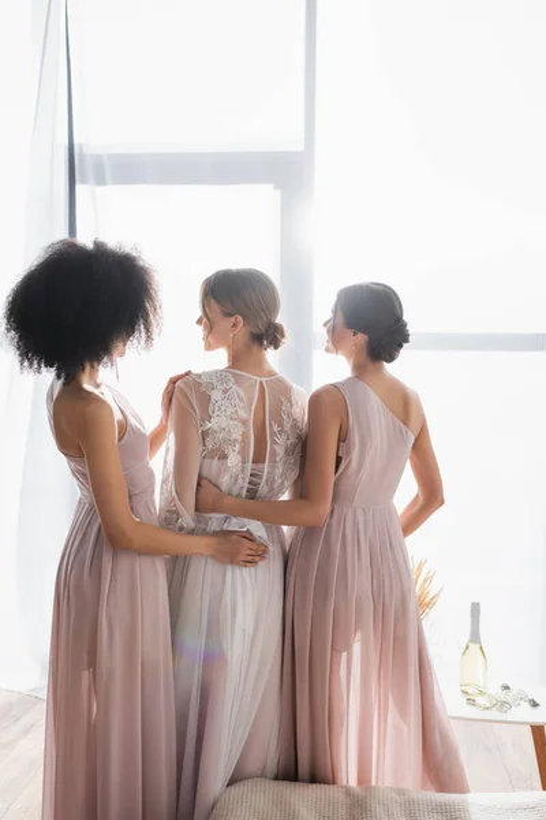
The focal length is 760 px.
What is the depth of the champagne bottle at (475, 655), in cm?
243.8
